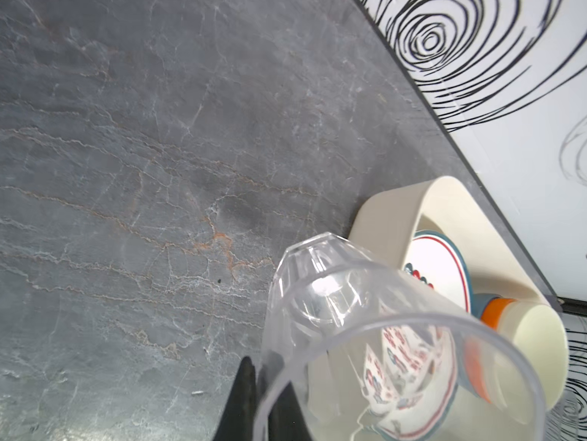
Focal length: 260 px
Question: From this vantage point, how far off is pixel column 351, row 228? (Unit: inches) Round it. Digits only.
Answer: 11

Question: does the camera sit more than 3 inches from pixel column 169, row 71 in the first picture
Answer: Yes.

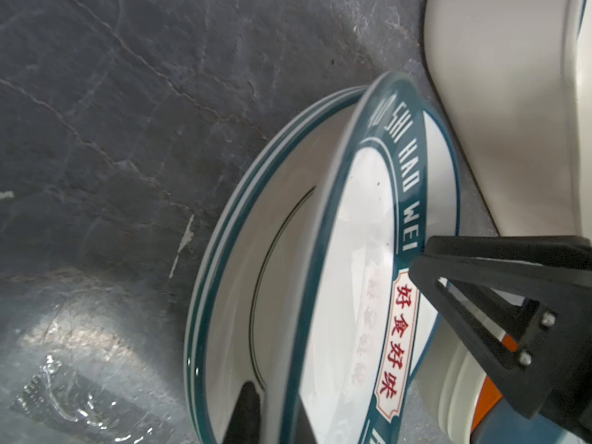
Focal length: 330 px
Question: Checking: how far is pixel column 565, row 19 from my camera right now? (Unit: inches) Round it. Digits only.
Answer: 6

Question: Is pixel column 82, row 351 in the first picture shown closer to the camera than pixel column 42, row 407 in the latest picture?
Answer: No.

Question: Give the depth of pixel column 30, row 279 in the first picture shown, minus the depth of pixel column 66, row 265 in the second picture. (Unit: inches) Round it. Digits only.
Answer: 1

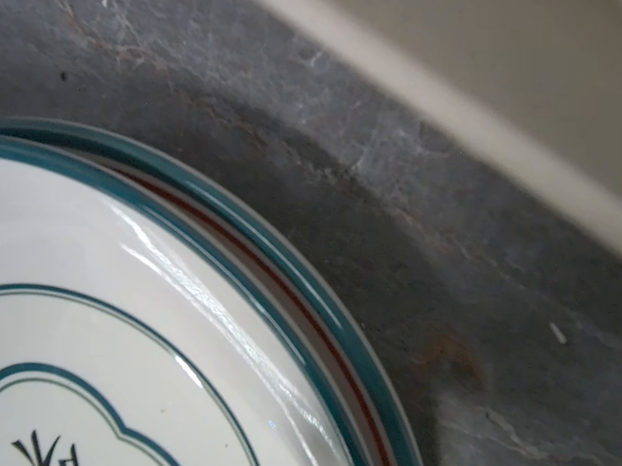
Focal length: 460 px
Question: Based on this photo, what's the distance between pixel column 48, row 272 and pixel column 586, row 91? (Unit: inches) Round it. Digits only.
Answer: 5

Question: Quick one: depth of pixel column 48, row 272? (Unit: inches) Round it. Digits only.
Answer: 4

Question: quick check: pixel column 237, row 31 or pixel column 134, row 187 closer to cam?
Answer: pixel column 134, row 187

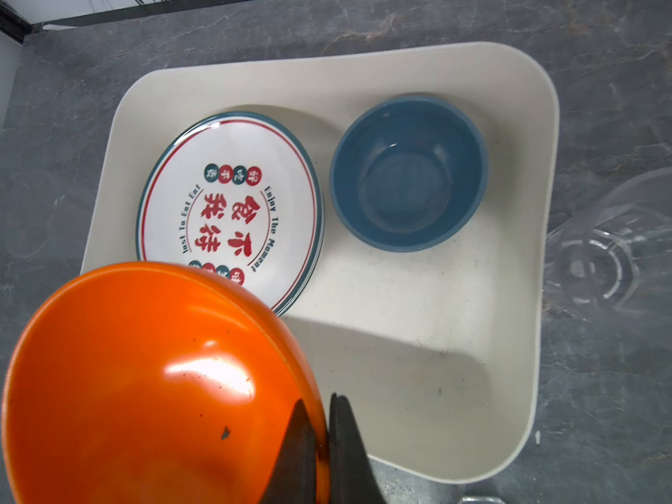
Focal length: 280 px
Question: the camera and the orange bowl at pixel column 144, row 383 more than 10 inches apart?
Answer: No.

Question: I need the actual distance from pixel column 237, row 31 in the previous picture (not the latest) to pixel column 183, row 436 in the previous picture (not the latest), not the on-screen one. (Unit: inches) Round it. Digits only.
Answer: 4

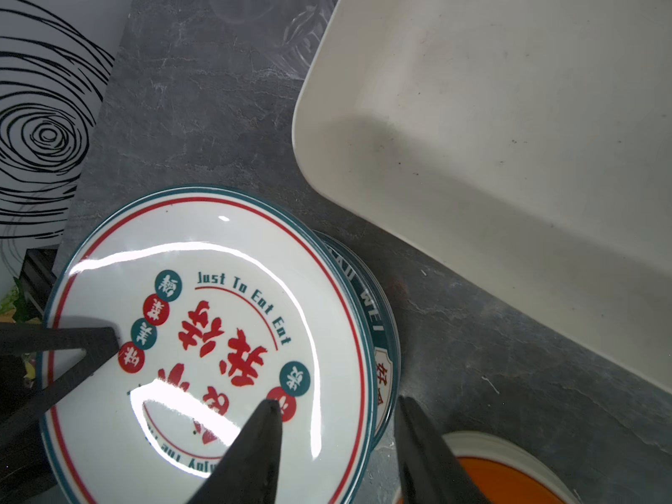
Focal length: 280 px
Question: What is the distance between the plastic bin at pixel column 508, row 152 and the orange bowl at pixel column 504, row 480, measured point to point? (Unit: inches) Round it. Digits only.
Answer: 7

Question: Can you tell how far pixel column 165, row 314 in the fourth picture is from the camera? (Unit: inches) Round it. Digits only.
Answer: 4

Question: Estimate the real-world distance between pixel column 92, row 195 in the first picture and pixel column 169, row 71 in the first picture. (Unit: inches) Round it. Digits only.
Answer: 4

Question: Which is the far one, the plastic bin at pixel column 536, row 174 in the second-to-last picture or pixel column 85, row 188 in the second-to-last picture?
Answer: pixel column 85, row 188 in the second-to-last picture

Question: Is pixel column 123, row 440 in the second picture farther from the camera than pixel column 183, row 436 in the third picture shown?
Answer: Yes.

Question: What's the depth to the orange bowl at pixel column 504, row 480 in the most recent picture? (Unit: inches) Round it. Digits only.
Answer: 6

